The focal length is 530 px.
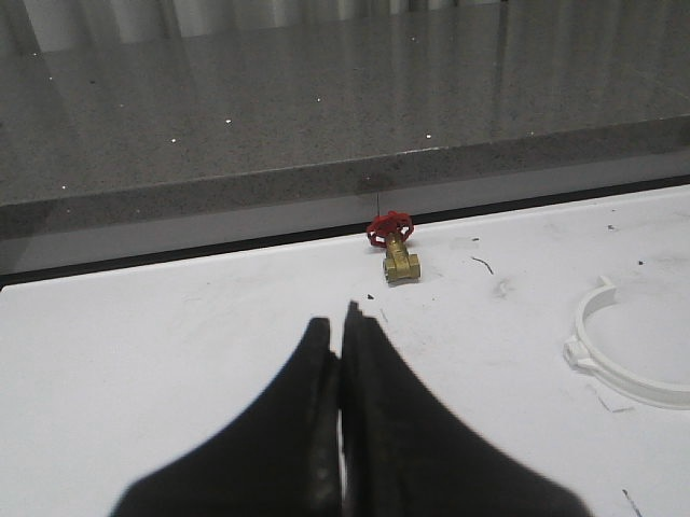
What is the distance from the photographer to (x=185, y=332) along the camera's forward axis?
1.637ft

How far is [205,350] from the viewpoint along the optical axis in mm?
477

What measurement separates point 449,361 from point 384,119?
0.320m

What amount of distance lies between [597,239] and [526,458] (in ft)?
0.940

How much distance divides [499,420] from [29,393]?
38.6 cm

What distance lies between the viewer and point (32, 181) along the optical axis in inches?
22.67

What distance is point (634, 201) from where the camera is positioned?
62.2 centimetres

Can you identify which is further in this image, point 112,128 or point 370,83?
point 370,83

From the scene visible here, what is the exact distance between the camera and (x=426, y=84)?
2.403ft

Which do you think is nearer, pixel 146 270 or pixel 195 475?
pixel 195 475

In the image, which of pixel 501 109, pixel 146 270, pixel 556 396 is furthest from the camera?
pixel 501 109

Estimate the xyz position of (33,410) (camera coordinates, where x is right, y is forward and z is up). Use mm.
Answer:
(-255, 435, -144)

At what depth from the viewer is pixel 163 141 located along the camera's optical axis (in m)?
0.638

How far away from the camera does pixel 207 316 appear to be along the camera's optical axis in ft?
1.691

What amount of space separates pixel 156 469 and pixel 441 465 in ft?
1.202

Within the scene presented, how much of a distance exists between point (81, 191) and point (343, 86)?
0.375 metres

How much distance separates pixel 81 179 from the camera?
1.868ft

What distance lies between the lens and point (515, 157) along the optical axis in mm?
584

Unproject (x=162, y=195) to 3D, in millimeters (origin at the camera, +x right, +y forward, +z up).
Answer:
(-192, 554, 41)

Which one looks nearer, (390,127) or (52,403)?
(52,403)

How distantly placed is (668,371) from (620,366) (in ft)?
0.151

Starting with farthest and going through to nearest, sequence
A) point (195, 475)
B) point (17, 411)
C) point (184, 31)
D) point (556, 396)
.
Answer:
point (184, 31), point (17, 411), point (556, 396), point (195, 475)

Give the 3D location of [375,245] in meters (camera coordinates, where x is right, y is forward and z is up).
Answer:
(0.033, 0.578, -0.011)
